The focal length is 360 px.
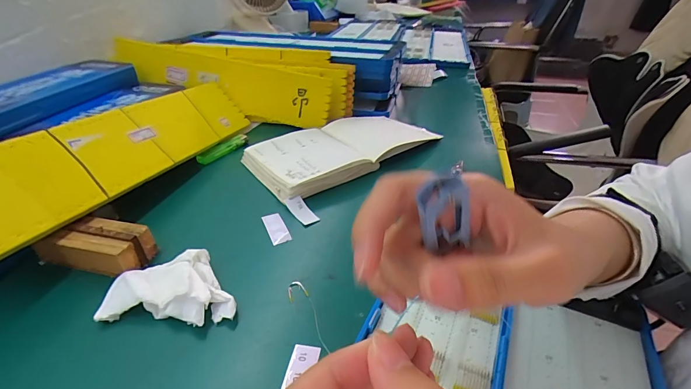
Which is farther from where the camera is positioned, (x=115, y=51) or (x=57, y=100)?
(x=115, y=51)

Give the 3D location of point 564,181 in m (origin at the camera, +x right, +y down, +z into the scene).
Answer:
(0.621, -0.037, 1.013)

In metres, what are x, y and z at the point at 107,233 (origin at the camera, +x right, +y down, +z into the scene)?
(-0.199, 0.033, 0.299)

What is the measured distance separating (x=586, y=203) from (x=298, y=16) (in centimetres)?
111.9

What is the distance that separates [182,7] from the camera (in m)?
0.762

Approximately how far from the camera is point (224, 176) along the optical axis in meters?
0.458

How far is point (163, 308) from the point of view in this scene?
0.262 meters

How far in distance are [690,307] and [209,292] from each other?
0.327m

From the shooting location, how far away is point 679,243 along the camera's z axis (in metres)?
0.264

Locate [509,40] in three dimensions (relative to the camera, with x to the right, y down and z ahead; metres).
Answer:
(0.784, -0.734, 1.703)

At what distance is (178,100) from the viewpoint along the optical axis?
0.469 meters

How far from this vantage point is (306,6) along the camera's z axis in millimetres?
1217

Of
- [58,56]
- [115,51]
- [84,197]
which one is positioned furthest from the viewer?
[115,51]

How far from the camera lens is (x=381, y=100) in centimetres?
61.0

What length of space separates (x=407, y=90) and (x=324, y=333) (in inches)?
22.26

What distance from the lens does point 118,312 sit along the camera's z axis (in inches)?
10.27

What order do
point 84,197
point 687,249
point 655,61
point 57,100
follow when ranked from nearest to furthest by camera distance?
point 687,249, point 84,197, point 57,100, point 655,61

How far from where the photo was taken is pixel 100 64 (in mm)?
523

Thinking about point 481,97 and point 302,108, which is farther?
point 481,97

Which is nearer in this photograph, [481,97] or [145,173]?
[145,173]

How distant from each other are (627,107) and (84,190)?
3.650ft

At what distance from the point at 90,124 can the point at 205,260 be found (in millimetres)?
202

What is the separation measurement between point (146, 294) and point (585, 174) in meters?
1.112
